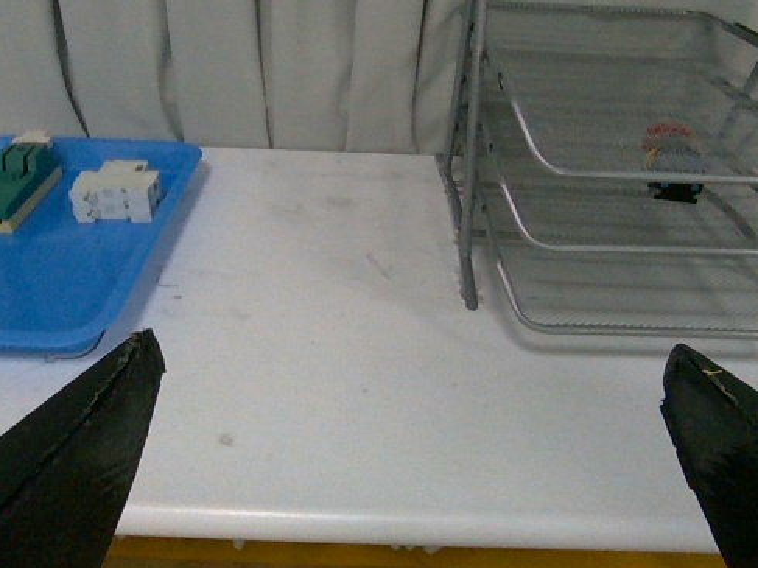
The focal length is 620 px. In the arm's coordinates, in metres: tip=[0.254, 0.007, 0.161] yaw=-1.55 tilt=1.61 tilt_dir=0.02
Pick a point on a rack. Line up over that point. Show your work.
Rack: at (472, 137)
Going straight down, the gripper lands: below the picture
Offset right in the picture ≈ 0.100 m
Offset up in the picture ≈ 0.395 m
Picture right, in the arm's axes = (cos(yaw), sin(yaw)) = (cos(-1.55), sin(-1.55)) = (0.021, -1.000)
Picture up, in the arm's axes = (-sin(yaw), cos(yaw)) = (1.000, 0.021)
Move = offset right × picture right + offset up × picture up = 0.100 × (0.021, -1.000) + 0.395 × (1.000, 0.021) = (0.397, -0.092) m
New position = tip + move = (0.254, 0.007) + (0.397, -0.092) = (0.651, -0.085) m
Length of the move = √(0.397² + (-0.092)²) = 0.408 m
Lined up before moving (within 0.02 m)? 0.408 ≥ 0.02, so no
